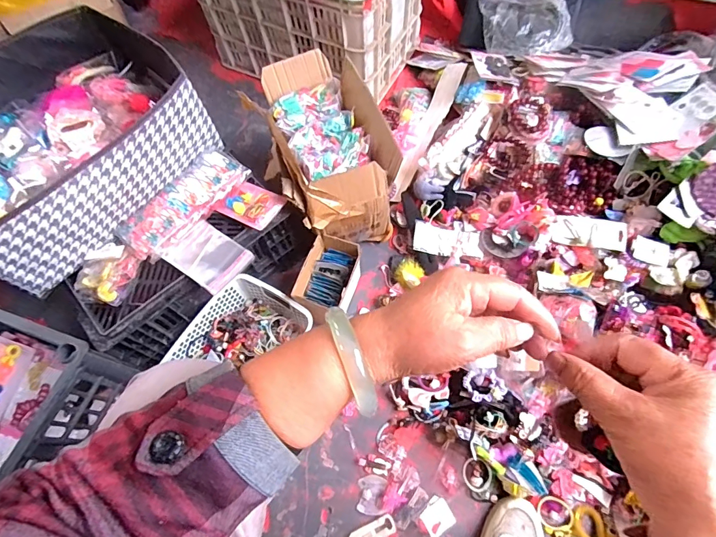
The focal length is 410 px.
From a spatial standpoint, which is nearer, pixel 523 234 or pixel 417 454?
pixel 417 454

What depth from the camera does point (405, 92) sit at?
1.048 m

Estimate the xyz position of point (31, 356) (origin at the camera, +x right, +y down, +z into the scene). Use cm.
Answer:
(-59.4, 16.0, 74.6)

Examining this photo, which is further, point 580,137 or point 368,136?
point 580,137

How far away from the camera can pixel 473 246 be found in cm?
86.6

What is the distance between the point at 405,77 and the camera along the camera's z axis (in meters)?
1.151

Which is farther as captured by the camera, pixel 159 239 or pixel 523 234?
pixel 523 234

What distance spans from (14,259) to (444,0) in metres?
1.147

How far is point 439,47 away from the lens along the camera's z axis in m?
1.135

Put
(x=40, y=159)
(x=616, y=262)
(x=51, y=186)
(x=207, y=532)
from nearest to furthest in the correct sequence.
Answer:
(x=207, y=532)
(x=51, y=186)
(x=40, y=159)
(x=616, y=262)

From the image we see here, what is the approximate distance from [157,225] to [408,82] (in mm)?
798

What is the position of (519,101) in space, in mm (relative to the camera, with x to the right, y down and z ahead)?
(347, -359, 880)

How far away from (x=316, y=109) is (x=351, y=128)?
8.9cm

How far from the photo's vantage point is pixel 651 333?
77.5 centimetres

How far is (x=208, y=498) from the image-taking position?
9.51 inches

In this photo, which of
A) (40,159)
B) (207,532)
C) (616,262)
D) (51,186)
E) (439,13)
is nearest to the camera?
(207,532)

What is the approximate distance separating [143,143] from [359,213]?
366 mm

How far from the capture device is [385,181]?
2.361ft

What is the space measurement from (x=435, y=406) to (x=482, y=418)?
8.5 cm

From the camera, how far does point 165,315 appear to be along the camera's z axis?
72.9cm

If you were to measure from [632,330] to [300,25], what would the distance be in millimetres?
944

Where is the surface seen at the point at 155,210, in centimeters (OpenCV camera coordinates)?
(-34.2, -9.9, 69.3)

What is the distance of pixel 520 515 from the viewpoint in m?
0.654
